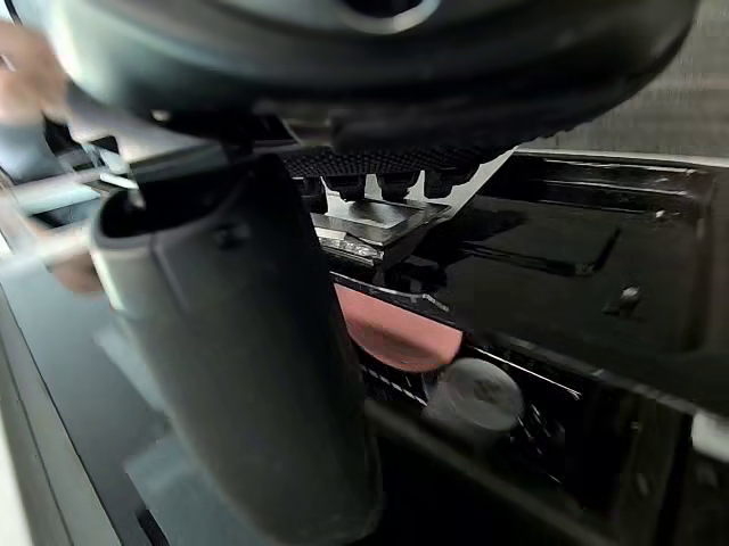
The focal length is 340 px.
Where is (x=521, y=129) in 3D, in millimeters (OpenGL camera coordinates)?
(22, 22, -51)

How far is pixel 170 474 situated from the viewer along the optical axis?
0.159m

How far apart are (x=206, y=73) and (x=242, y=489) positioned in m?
0.069

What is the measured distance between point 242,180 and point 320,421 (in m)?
0.047

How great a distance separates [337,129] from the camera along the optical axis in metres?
0.050

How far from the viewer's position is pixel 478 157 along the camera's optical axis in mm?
72

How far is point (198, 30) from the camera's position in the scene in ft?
0.115

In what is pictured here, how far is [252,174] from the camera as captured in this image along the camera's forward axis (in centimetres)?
5.3

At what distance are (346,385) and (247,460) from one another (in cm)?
2.5

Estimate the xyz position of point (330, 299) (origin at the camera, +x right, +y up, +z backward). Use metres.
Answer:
(-0.008, -0.004, -0.071)

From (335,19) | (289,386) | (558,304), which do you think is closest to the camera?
(335,19)

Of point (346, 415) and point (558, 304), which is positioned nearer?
point (346, 415)

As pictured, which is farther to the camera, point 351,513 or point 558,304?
point 558,304

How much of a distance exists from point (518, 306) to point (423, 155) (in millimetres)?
92

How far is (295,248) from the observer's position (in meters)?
0.061

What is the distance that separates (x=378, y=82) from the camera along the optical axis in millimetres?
42

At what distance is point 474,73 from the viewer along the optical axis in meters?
0.042
